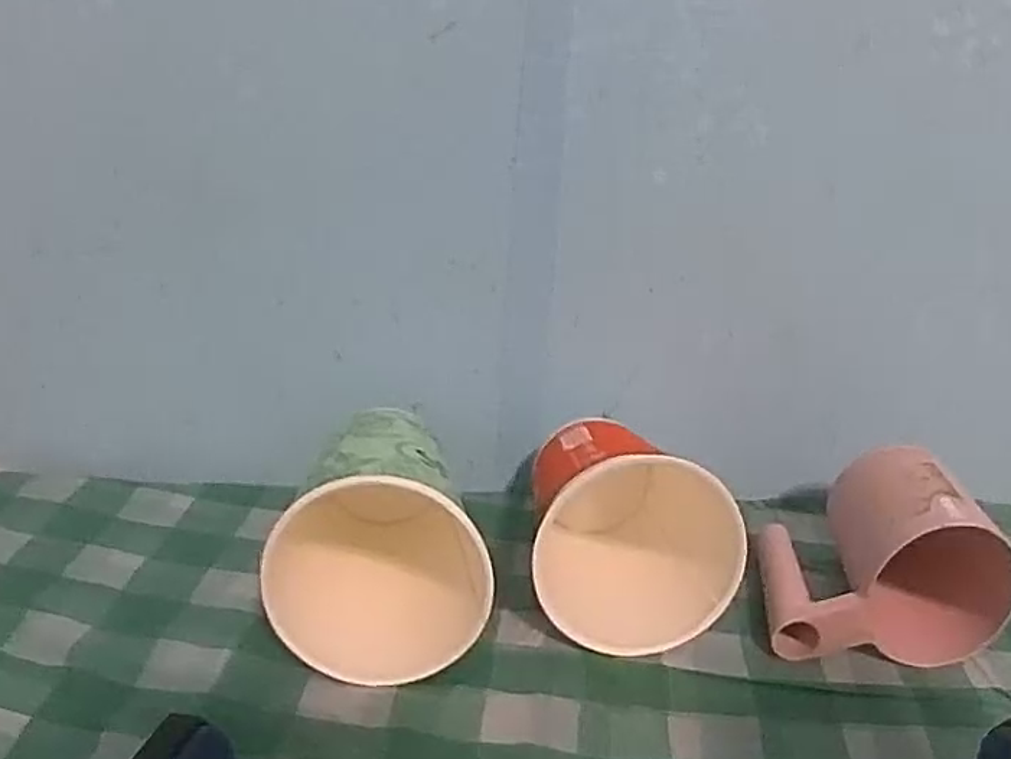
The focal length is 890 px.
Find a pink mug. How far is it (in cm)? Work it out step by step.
Pixel: (932, 566)
Opposite edges: (780, 657), (980, 507)
Size in the image = sqrt((980 - 780)^2 + (657 - 507)^2) = 250 px
Actual size: about 10.8 cm
Depth = focal length * actual size / size in the image = 890 * 10.8 / 250 = 38.4 cm
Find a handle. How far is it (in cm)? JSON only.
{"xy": [804, 631], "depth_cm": 37.8}
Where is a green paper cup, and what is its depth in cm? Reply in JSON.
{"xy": [378, 579], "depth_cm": 36.5}
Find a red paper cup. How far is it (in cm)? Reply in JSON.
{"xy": [643, 546], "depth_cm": 40.9}
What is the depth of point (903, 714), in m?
0.344
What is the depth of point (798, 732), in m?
0.332
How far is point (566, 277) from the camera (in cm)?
43.8
